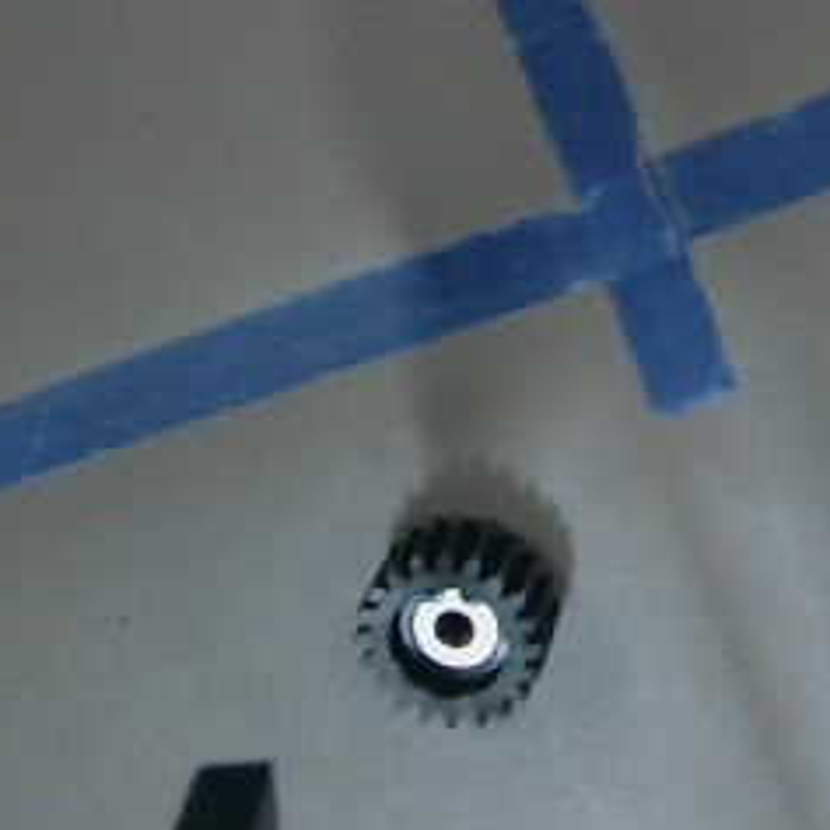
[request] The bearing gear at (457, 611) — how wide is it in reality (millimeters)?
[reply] It measures about 21 millimeters.
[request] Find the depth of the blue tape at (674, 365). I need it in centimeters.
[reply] It's 18.0 centimeters away.
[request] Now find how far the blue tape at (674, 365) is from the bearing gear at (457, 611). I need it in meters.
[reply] That's roughly 0.039 meters.
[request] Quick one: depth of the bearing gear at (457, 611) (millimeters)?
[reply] The depth is 189 millimeters.
